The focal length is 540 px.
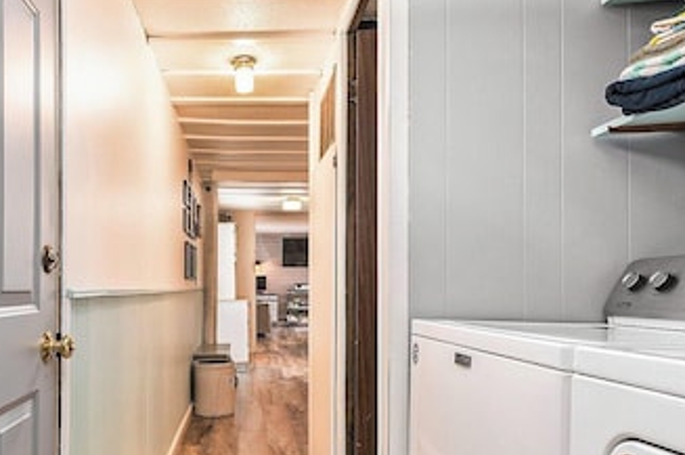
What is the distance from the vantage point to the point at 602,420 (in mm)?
850

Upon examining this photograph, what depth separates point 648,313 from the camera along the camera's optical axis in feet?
4.95

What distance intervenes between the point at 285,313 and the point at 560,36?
1152 centimetres

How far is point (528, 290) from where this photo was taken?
167cm

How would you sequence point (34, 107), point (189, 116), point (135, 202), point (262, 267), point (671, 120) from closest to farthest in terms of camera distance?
point (34, 107) < point (671, 120) < point (135, 202) < point (189, 116) < point (262, 267)

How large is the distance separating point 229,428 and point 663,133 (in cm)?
316

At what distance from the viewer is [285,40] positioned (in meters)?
2.75

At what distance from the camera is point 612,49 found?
1781mm

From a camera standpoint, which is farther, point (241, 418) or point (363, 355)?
point (241, 418)

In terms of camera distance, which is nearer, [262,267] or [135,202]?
[135,202]

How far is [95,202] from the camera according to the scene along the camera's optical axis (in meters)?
1.56

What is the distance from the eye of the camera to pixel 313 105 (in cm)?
334

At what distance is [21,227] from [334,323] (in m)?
1.62

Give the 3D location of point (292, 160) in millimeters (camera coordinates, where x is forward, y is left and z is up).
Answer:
(5212, 530, 624)

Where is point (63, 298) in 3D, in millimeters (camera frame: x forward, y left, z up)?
(1235, 707, -179)

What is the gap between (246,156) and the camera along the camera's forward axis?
16.6ft

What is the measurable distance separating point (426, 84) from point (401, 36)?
157mm

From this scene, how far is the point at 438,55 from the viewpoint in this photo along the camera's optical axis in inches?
66.5

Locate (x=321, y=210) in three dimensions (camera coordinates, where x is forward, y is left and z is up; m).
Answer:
(2.83, 0.14, 0.08)

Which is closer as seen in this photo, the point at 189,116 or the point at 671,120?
the point at 671,120

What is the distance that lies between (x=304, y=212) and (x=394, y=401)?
8345 millimetres

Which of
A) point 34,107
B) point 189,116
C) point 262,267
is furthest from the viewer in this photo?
point 262,267

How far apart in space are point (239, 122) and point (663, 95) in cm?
296
